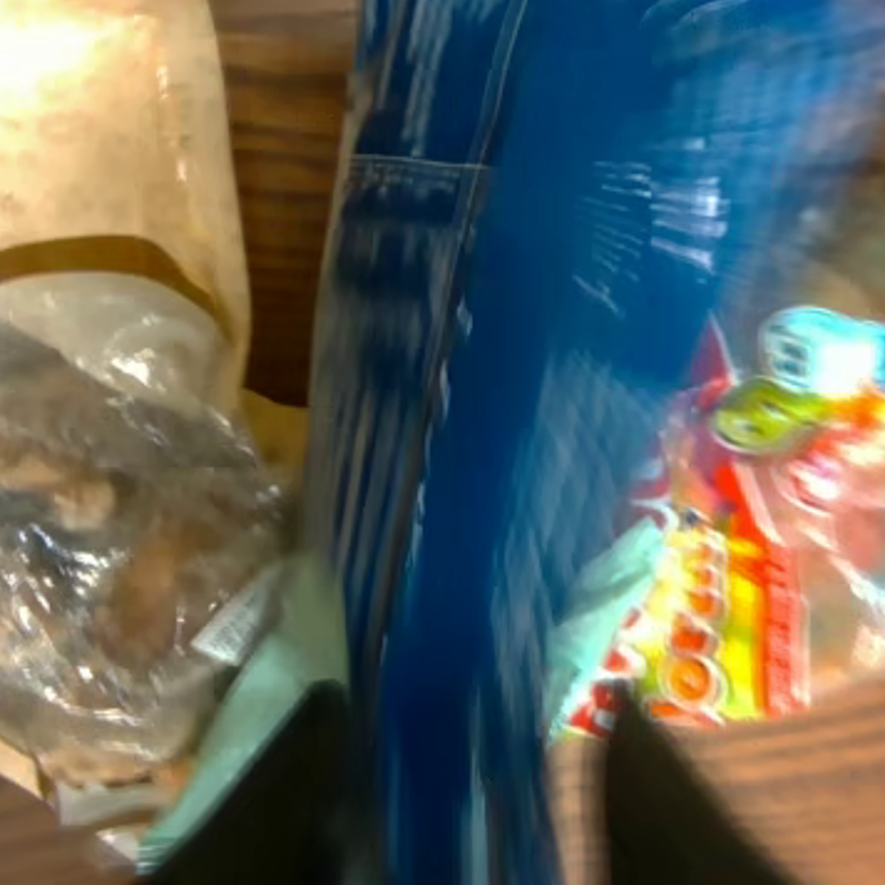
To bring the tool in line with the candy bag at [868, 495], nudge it right.
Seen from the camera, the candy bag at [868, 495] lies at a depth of 16.2 cm.
